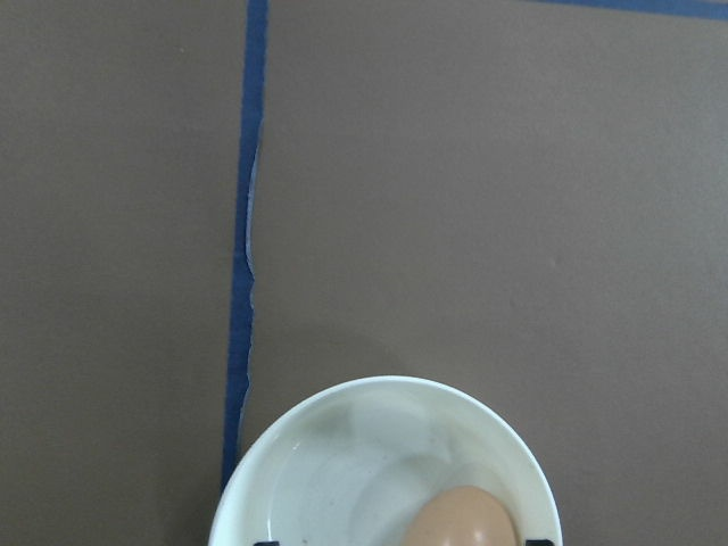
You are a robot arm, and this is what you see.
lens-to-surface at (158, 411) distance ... 8.7 inches
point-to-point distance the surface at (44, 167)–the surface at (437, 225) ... 6.8 inches
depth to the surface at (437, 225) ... 9.6 inches
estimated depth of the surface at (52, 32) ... 9.1 inches
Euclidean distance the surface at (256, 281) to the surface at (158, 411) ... 2.7 inches
